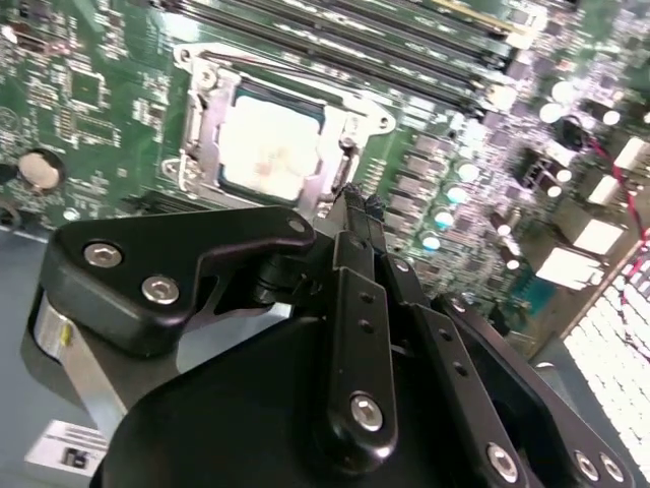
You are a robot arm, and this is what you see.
(1) Please report the distance between the lens and pixel (609, 261). Measure in mm.
Solution: Its depth is about 180 millimetres.
(2) How far into the scene is the cpu cover at pixel (198, 122), counting from the camera, in mm?
Solution: I'd estimate 188 millimetres.
(3) Find the distance between pixel (604, 114) and the camera. Measure in mm.
Solution: Around 168 millimetres.
(4) How much distance separates the camera from pixel (600, 325), in mm?
Solution: Approximately 176 millimetres.
